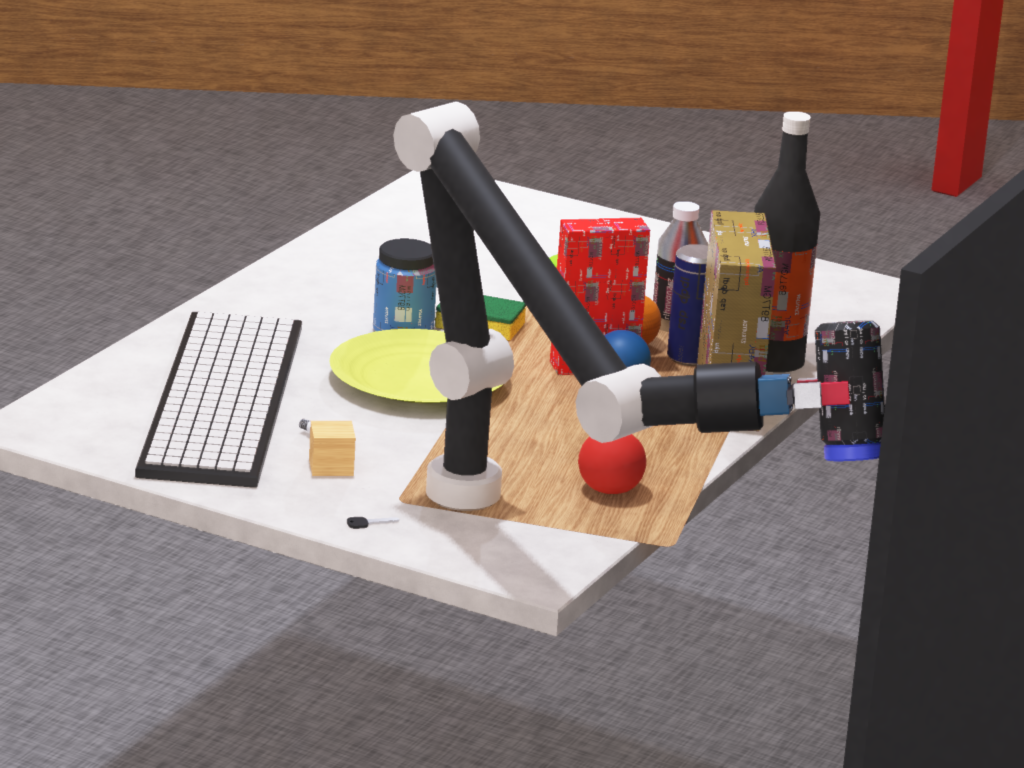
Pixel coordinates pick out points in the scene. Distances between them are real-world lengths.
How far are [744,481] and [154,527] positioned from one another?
3.032 feet

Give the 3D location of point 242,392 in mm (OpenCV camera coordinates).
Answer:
(-298, 9, 3937)

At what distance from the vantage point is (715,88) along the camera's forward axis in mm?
7052

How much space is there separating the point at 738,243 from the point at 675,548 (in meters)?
1.360

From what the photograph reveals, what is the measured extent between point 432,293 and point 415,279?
0.035 metres

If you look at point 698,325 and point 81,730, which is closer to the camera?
point 698,325

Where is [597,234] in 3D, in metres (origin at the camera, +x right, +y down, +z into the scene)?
(0.096, -0.169, 4.016)

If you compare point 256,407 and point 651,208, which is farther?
point 651,208

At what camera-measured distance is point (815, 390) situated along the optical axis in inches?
129.46

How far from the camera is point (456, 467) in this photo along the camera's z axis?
146.92 inches

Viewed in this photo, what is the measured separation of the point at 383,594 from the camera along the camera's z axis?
5.054 metres

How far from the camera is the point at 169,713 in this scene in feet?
15.421

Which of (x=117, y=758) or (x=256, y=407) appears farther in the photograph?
(x=117, y=758)

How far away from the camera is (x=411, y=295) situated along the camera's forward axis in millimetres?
4110

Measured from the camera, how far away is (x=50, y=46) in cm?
691.9

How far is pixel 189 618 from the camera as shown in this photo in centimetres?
494.9

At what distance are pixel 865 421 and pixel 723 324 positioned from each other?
62.6cm
